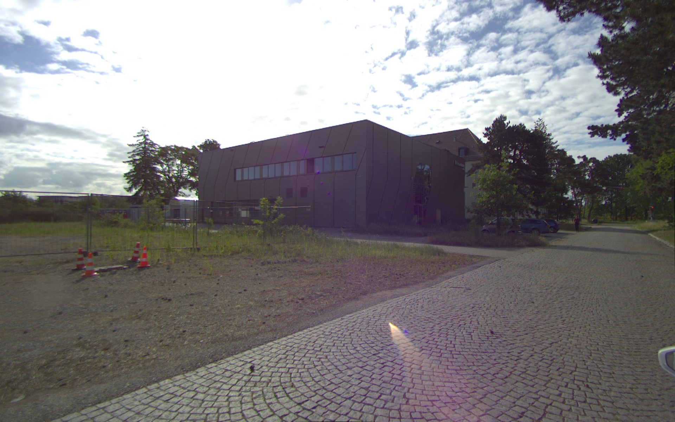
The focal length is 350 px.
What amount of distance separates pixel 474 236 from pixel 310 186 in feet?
69.3

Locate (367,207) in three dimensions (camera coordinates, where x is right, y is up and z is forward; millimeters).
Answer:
(2581, 571, 33000)

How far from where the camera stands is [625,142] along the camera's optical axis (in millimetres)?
32896

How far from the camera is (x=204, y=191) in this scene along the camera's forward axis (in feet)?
163

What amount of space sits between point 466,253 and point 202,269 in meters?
10.1

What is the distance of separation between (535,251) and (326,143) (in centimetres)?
2462

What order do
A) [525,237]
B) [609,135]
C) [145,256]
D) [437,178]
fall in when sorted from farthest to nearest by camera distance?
1. [437,178]
2. [609,135]
3. [525,237]
4. [145,256]

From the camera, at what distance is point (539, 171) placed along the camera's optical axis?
5515 centimetres

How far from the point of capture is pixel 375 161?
34012 mm

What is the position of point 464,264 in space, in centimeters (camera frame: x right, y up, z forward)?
(376, -147, 1044)

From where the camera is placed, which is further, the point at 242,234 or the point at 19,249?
the point at 242,234

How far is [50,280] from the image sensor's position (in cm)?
703

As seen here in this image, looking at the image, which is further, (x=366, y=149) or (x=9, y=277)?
(x=366, y=149)

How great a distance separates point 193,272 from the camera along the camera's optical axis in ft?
27.0

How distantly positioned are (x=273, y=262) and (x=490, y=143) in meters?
55.4

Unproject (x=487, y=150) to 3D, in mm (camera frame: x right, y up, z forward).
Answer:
(24076, 9876, 56651)

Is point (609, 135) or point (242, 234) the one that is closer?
point (242, 234)

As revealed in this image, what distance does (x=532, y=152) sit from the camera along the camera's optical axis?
55750 millimetres

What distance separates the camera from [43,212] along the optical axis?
184 ft

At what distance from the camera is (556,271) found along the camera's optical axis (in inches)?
357

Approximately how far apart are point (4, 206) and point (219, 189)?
33.5 metres

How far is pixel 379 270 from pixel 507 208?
15966 mm

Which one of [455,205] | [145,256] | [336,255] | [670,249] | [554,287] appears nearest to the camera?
[554,287]
